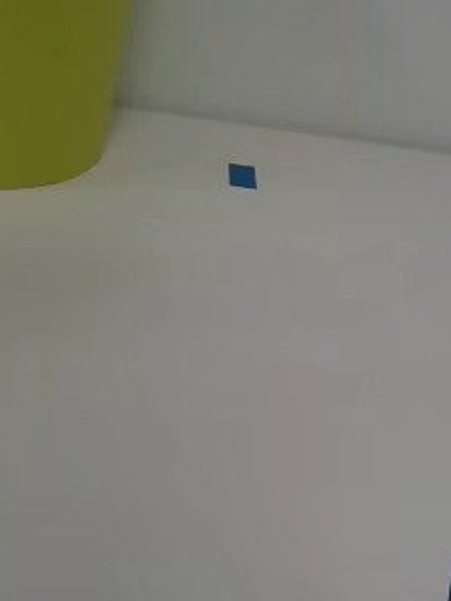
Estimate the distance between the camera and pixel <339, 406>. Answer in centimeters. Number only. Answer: 33.5
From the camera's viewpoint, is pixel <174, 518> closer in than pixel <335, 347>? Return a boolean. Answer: True
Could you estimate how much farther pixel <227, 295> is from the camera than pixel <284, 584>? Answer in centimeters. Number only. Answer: 15.0
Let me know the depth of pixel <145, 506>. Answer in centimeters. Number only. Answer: 26.3
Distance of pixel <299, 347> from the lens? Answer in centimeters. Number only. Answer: 36.8
